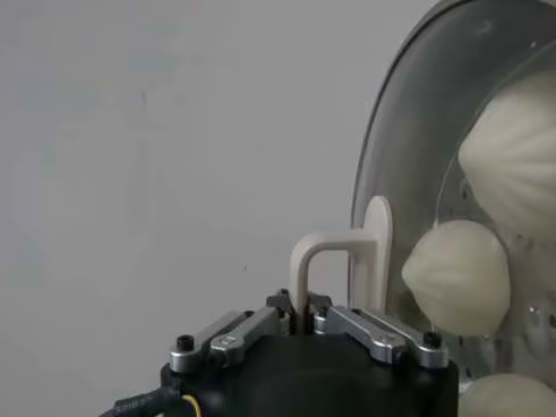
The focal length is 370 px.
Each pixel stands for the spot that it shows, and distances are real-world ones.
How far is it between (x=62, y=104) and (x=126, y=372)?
0.385 metres

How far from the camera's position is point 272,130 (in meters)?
0.495

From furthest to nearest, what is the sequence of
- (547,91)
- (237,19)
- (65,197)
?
1. (65,197)
2. (237,19)
3. (547,91)

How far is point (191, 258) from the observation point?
51.8 cm

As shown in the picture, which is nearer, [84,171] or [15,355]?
[84,171]

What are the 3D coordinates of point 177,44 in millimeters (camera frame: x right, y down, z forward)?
(-130, -210, 477)

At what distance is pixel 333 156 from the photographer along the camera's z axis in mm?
501

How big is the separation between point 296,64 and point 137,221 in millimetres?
299

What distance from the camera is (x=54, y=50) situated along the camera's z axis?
479 mm

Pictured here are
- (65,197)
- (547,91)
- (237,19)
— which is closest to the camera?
(547,91)

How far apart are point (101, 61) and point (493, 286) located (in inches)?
19.75

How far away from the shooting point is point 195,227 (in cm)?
51.1

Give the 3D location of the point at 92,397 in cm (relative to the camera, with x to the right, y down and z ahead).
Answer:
(-27.7, 28.0, 54.6)

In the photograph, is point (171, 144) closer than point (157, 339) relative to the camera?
Yes

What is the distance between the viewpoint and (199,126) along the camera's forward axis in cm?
49.2

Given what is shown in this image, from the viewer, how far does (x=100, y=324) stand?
1.738ft

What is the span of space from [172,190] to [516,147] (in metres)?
0.423

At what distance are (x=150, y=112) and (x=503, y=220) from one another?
1.430ft

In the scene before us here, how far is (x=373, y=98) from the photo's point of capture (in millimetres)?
489

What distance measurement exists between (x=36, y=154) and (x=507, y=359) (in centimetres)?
56.4

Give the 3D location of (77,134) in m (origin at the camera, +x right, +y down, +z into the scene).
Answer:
(-0.267, -0.099, 0.493)

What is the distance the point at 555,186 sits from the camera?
155 millimetres
